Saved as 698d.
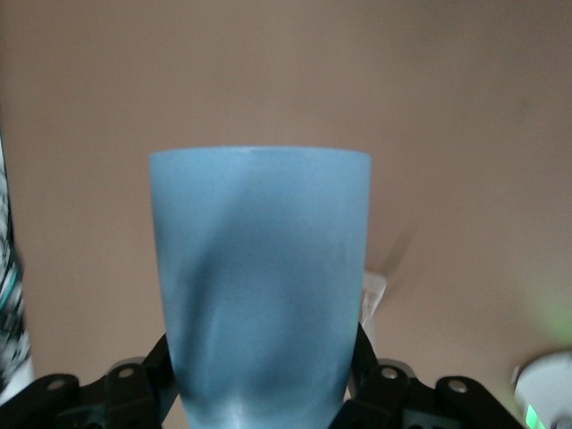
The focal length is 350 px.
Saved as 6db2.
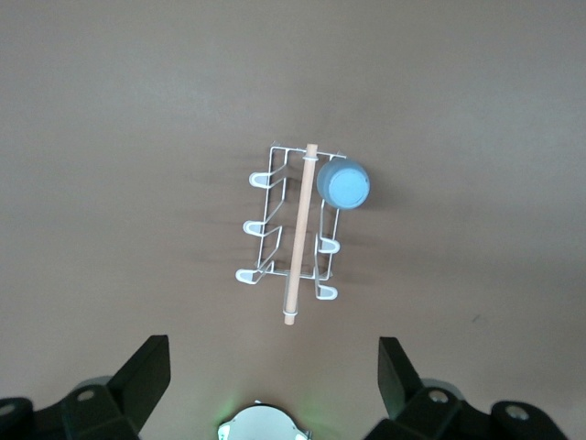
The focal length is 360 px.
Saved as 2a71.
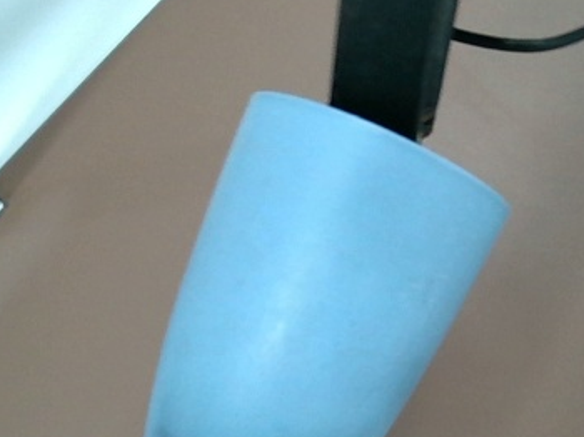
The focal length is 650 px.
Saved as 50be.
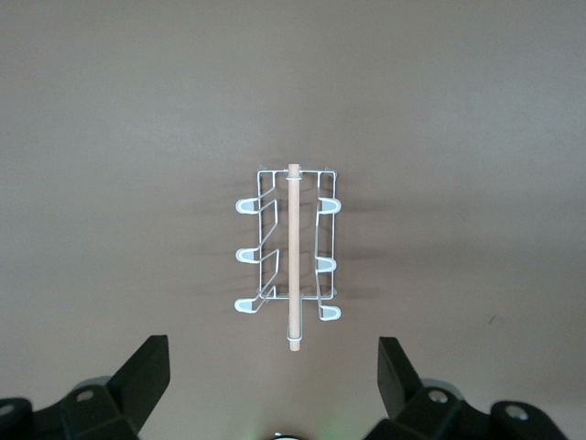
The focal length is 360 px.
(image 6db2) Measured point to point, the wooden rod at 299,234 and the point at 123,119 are 38.8 cm apart.
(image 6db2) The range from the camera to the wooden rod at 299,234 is 47.0 cm.
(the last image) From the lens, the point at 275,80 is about 58.5 cm away.
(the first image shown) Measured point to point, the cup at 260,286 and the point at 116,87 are 46.5 cm apart.
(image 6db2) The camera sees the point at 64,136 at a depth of 62.3 cm.
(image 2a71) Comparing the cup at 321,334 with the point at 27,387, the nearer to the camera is the cup at 321,334.
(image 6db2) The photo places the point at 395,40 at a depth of 57.0 cm.
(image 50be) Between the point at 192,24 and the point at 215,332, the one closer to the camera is the point at 192,24.
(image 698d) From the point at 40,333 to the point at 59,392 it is 81.4 cm.
